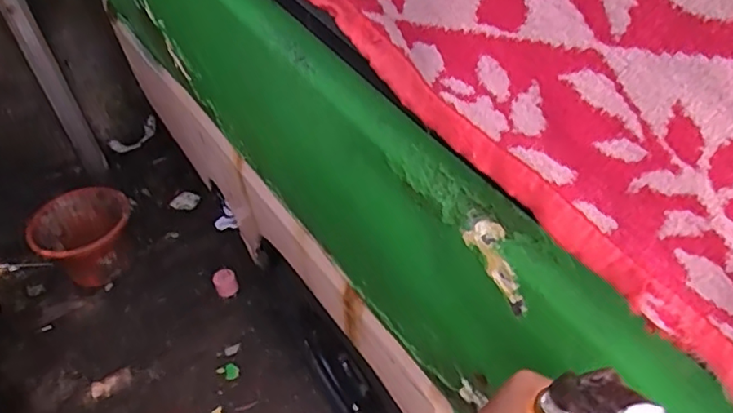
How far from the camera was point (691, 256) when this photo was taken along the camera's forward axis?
1.016 feet

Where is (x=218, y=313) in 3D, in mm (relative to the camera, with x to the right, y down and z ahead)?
(-402, 291, 1595)

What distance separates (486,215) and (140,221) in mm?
1631

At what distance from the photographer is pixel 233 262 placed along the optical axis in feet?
5.521

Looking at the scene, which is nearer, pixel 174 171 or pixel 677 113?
pixel 677 113

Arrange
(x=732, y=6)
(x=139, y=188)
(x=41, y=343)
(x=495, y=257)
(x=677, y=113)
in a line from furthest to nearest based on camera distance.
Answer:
1. (x=139, y=188)
2. (x=41, y=343)
3. (x=495, y=257)
4. (x=677, y=113)
5. (x=732, y=6)

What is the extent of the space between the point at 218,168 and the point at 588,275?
0.866 metres

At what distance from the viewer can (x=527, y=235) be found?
0.429 m

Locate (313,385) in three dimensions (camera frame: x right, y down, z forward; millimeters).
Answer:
(-122, 416, 1365)

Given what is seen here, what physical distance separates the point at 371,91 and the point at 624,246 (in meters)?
0.244

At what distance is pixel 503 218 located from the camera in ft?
1.442

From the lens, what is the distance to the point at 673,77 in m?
0.283

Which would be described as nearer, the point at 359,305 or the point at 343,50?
the point at 343,50

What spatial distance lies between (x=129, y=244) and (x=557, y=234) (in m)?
1.727

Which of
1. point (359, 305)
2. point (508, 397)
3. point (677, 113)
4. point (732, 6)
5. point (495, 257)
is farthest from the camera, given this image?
point (359, 305)

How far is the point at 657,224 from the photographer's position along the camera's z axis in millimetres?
319

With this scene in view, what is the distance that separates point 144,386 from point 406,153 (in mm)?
1222

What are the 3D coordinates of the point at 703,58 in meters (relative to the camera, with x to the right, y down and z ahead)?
(0.154, -0.068, 0.270)

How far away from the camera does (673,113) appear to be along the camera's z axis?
0.290 metres

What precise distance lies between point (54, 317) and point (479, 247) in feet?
5.190

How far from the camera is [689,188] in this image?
0.978 feet

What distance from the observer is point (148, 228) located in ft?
6.075

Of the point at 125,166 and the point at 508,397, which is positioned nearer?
the point at 508,397
